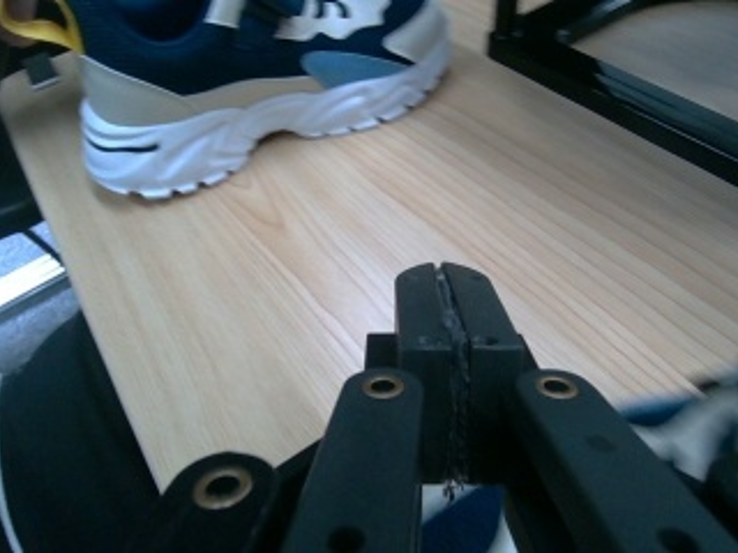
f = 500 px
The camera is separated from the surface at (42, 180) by 311 mm.
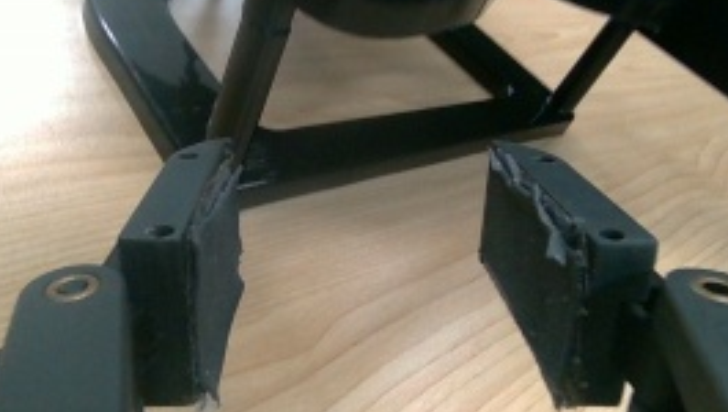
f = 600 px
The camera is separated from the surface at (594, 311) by 80 mm.
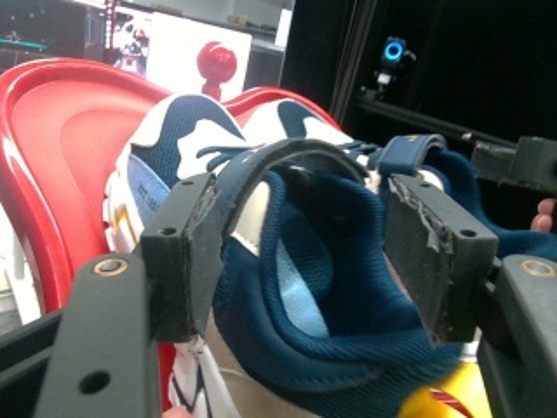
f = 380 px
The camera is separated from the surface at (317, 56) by 1448 mm.
